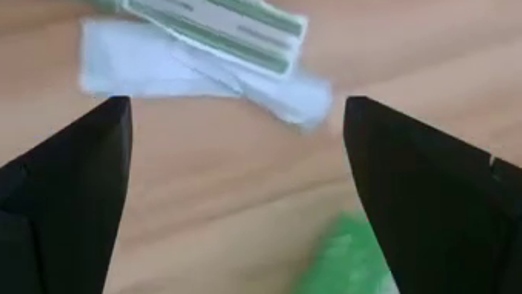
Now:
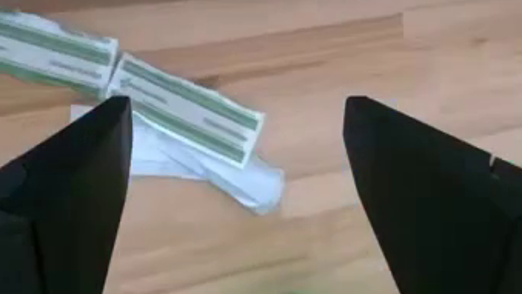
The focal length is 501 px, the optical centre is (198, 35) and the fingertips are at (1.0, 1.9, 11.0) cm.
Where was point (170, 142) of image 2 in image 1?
[200, 56]
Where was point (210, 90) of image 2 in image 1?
out of view
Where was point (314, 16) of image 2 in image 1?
out of view
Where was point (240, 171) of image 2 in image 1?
[282, 84]
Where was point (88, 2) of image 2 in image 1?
out of view
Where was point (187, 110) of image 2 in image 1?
[218, 17]
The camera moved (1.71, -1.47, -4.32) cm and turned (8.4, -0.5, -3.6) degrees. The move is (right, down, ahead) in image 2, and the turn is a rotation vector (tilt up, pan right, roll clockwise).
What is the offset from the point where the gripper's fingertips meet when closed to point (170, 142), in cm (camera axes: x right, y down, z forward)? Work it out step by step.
In image 1: (200, 56)
Lens distortion: small
With the camera's turn undone = (200, 56) rotated by (-8.4, 0.5, 3.6) degrees = (201, 131)
Disparity in x = 201 - 170 = 31 px
Pixels from centre = 201 - 198 = 3 px
Depth = (focal length * move right - pixels from centre * move ahead) / disparity = (501 * 1.71 - 3 * (-4.32)) / 31 = (856.71 - (-12.96)) / 31 = 869.67 / 31 = 28.1 cm
Right of the camera = (x - centre x) * depth / focal length = (170 - 198) * 28.1 / 501 = -1.6 cm
Down from the camera = (y - centre y) * depth / focal length = (142 - 35) * 28.1 / 501 = 6.0 cm
Offset = (right, down, depth) - fingertips = (-1.6, 6.0, 28.1) - (1.0, 1.9, 11.0) = (-2.6, 4.1, 17.1) cm
Between the fingers? no
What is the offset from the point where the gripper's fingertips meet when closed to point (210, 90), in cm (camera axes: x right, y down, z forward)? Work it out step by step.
In image 1: out of view, so can't triangulate
Depth ~ 28.1 cm
Right of the camera = (x - centre x) * depth / focal length = (210 - 198) * 28.1 / 501 = 0.7 cm
Down from the camera = (y - centre y) * depth / focal length = (90 - 35) * 28.1 / 501 = 3.1 cm
Offset = (right, down, depth) - fingertips = (0.7, 3.1, 28.1) - (1.0, 1.9, 11.0) = (-0.3, 1.2, 17.1) cm
Between the fingers? no
